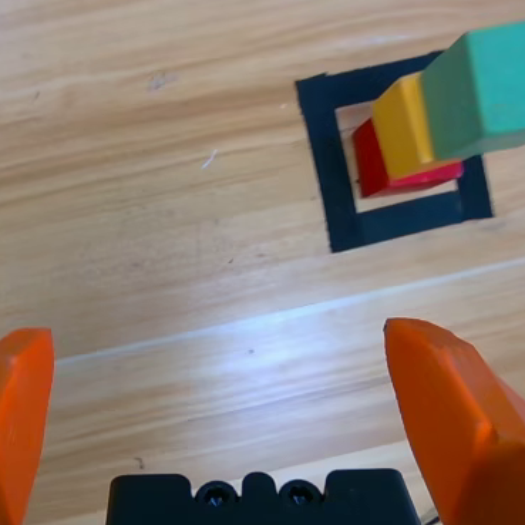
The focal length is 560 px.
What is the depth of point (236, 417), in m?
0.33
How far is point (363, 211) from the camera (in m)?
0.33
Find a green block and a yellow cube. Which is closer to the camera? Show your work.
Green block: pixel (502, 87), depth ≈ 20.9 cm
Yellow cube: pixel (401, 117), depth ≈ 25.8 cm
Comparison: 20.9 < 25.8
Answer: green block
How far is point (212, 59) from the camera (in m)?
0.32
